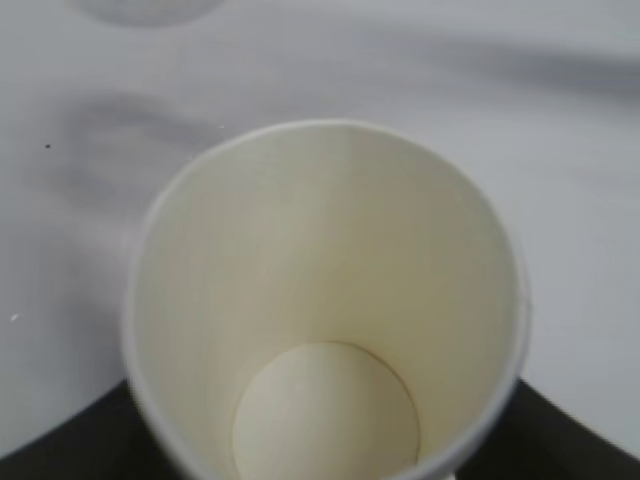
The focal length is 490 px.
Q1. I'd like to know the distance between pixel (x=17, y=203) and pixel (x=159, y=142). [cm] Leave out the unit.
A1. 7.9

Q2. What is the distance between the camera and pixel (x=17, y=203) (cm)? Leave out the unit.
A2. 25.4

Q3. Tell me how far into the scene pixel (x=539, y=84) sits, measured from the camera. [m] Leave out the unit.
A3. 0.321

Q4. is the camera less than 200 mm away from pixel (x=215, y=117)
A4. nope

